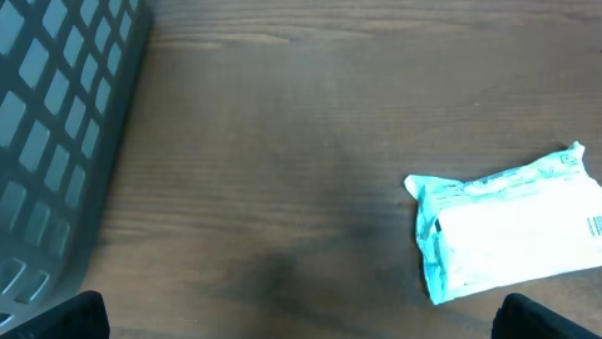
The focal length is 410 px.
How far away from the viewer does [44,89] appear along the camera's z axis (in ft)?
0.70

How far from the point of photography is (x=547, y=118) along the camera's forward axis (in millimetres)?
301

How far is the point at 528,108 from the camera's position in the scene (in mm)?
307

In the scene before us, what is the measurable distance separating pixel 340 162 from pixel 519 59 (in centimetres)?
17.5

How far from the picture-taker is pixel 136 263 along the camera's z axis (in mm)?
274

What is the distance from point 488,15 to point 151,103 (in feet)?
1.00

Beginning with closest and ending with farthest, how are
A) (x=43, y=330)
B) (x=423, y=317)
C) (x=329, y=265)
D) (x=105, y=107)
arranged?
(x=43, y=330) → (x=423, y=317) → (x=329, y=265) → (x=105, y=107)

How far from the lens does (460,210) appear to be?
245 mm

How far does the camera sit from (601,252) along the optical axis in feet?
0.77

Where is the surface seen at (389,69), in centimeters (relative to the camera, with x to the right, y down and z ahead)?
(7.3, -8.3, 33.9)

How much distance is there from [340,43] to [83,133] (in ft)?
0.72

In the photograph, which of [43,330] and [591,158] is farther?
[591,158]

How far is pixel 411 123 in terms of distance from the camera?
0.31m

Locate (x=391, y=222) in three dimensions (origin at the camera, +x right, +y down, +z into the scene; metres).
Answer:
(0.061, 0.036, 0.272)

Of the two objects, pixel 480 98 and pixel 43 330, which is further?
pixel 480 98

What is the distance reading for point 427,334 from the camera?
237 millimetres

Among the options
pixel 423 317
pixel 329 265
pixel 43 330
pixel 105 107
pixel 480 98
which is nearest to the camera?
pixel 43 330

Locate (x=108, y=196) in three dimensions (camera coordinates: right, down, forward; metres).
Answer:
(-0.143, 0.020, 0.301)

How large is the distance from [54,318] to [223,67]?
30.3 cm

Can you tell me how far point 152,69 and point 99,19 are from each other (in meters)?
0.09

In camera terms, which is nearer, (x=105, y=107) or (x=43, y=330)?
(x=43, y=330)

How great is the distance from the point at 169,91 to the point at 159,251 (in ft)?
0.47

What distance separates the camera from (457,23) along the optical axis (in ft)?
1.18
